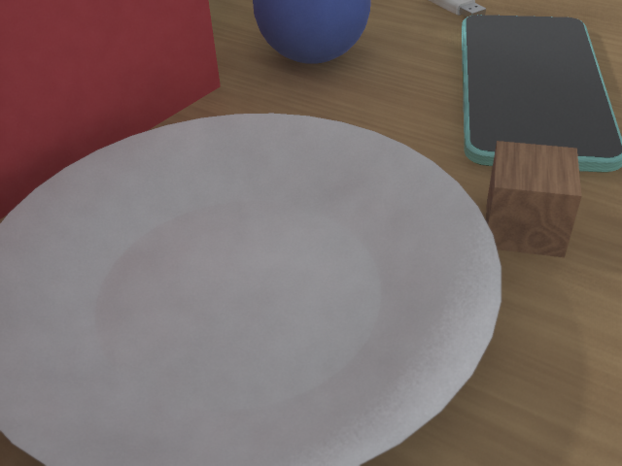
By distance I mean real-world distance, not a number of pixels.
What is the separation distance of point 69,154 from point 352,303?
160mm

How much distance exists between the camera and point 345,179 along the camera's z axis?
308 mm

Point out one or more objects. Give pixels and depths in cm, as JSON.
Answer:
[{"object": "plug", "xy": [461, 7], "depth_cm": 44.9}, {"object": "plate", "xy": [240, 297], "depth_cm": 26.8}]

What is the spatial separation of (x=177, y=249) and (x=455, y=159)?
14.0cm

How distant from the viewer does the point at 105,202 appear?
0.985ft

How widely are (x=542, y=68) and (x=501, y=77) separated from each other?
2.5cm

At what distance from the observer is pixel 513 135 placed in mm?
335

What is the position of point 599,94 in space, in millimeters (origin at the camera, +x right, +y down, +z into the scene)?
(148, -71, 360)

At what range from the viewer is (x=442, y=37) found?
0.433 m

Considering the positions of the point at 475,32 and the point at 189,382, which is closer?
the point at 189,382

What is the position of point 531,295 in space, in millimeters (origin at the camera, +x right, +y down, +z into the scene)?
(84, 24, 269)

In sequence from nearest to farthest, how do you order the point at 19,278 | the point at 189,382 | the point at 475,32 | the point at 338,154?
the point at 189,382 < the point at 19,278 < the point at 338,154 < the point at 475,32

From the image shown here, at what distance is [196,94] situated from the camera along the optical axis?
38.4 cm

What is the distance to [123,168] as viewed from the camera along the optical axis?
12.22 inches

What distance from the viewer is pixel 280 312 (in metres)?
0.262

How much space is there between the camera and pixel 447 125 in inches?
14.12

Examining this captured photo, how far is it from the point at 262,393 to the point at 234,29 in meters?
0.287

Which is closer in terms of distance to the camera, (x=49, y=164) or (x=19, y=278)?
(x=19, y=278)
